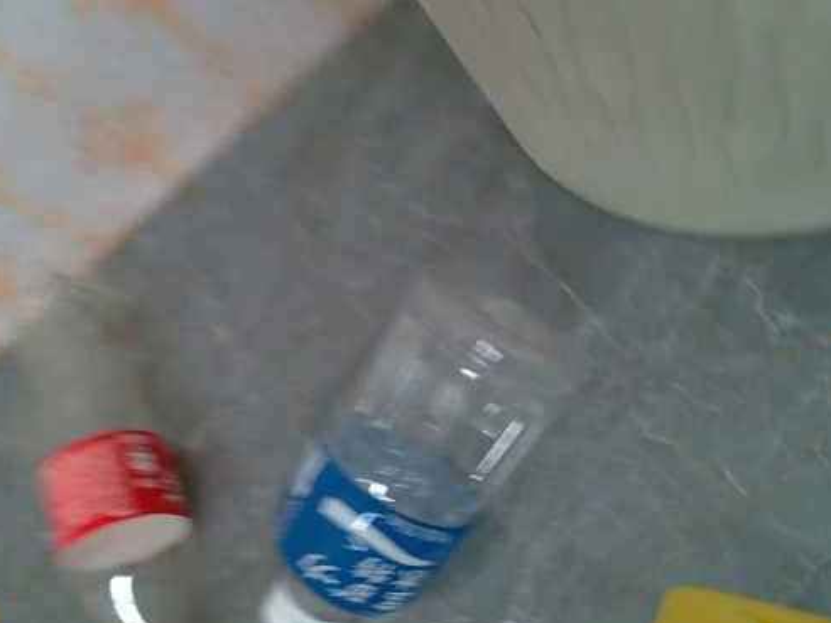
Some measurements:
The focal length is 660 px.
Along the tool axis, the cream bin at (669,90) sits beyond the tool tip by 0.10 m.
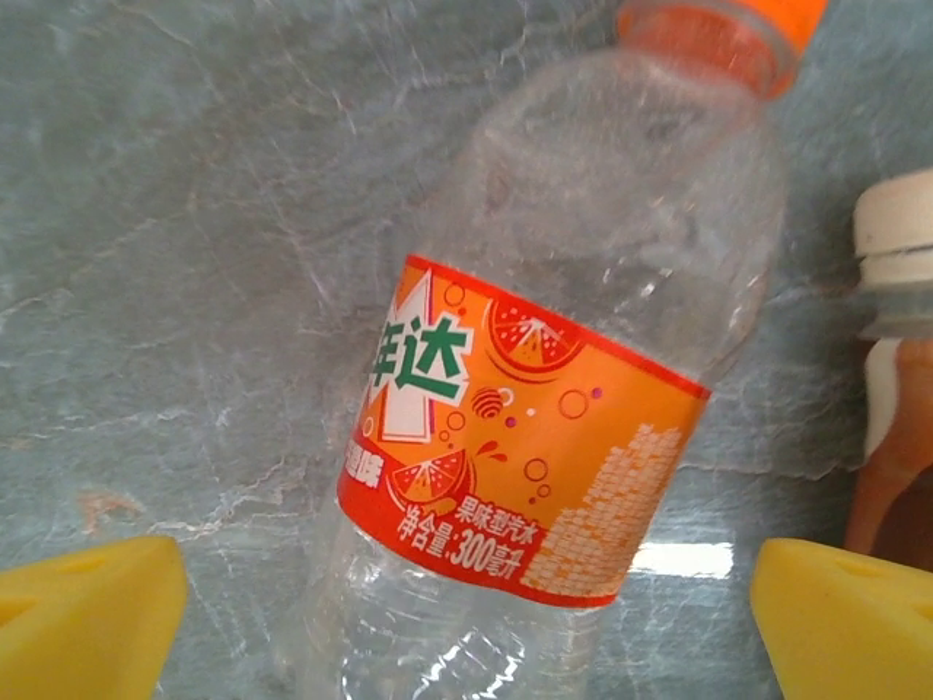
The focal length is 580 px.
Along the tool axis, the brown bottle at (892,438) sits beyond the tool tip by 0.02 m.
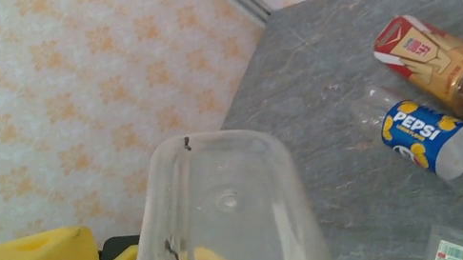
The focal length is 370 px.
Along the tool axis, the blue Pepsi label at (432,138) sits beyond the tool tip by 0.23 m.
